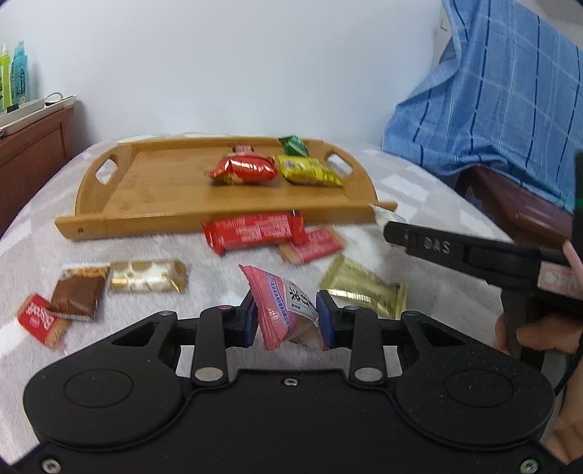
In the comparison between the surface at (435, 169) and the surface at (275, 217), the closer to the camera is the surface at (275, 217).
In the comparison between the surface at (208, 337) and the surface at (515, 166), the closer to the camera is the surface at (208, 337).
In the comparison between the surface at (78, 303) and the surface at (347, 247), the closer to the camera is the surface at (78, 303).
The surface at (198, 22) is at a depth of 19 in.
In the real scene, the surface at (347, 247) and the surface at (515, 166) are separated by 29 in, point to point.
